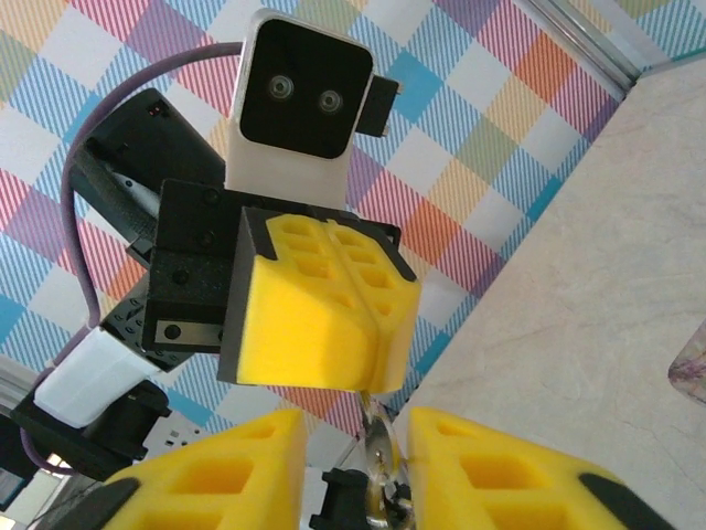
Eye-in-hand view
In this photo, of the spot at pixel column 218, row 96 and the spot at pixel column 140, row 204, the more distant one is the spot at pixel column 218, row 96.
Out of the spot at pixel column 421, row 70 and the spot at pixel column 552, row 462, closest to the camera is the spot at pixel column 552, row 462.
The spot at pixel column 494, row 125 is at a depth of 29.7 in.
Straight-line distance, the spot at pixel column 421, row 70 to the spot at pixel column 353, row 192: 9.2 in.
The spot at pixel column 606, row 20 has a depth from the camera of 27.2 in.
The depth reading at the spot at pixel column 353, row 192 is 29.0 in.
